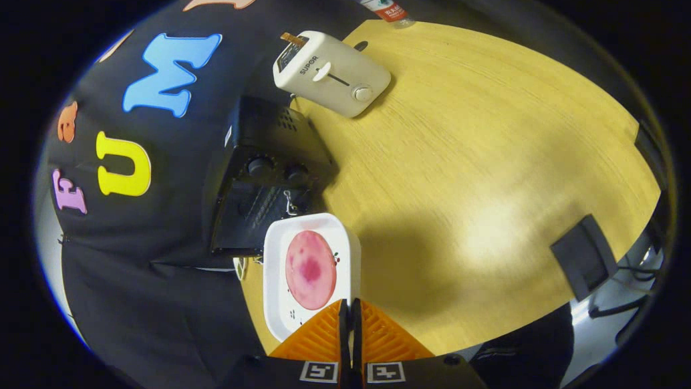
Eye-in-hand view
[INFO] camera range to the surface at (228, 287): 802 mm.
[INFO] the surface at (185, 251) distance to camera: 845 mm.
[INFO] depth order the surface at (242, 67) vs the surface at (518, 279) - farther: The surface at (242, 67).
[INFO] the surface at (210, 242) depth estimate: 356 mm.
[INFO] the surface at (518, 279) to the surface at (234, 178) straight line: 392 mm.
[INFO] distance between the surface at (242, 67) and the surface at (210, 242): 584 mm.
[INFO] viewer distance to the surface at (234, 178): 297 mm.
